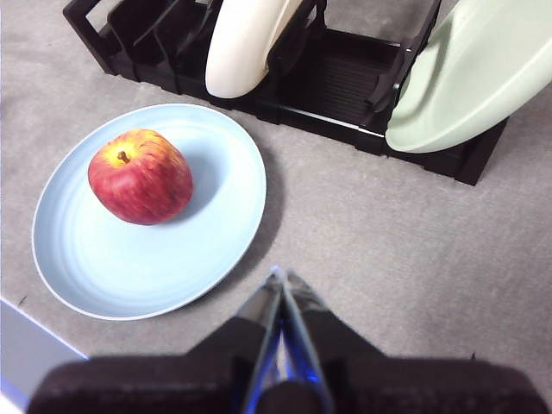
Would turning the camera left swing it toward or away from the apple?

toward

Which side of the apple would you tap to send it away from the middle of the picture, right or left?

right

